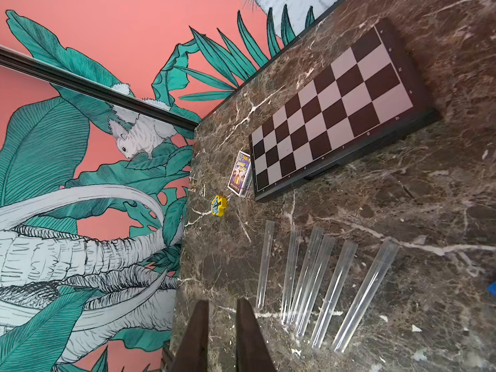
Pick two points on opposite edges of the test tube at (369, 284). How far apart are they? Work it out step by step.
True span: about 15.1 cm
Opposite edges: (336, 351), (392, 242)
Span in pixels = sqrt((392 - 336)^2 + (351 - 242)^2) = 123 px
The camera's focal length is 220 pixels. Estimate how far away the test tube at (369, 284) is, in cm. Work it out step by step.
Depth = focal length * true span / span in pixels = 220 * 15.1 / 123 = 27.0 cm
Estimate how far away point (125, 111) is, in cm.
78.9
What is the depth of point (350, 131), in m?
0.298
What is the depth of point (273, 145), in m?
0.421
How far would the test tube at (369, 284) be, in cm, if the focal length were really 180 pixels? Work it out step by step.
Depth = focal length * true span / span in pixels = 180 * 15.1 / 123 = 22.1 cm
